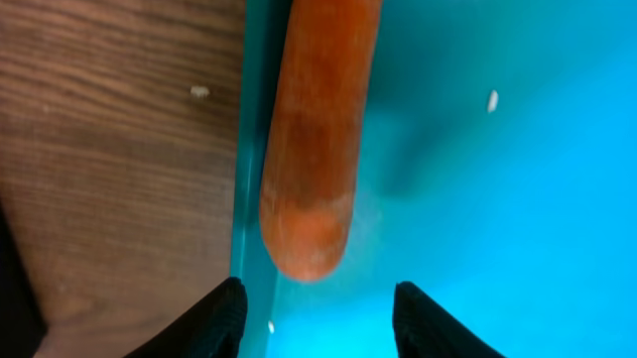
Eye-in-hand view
which nearer the short orange carrot-like stick at (314, 139) vs the teal tray at (481, 200): the short orange carrot-like stick
line length the teal tray at (481, 200) to the short orange carrot-like stick at (314, 139): 2.7in
distance camera to the point at (499, 89): 3.8in
the point at (409, 318) distance from lens: 3.1in
measured depth of the point at (45, 266): 5.9in
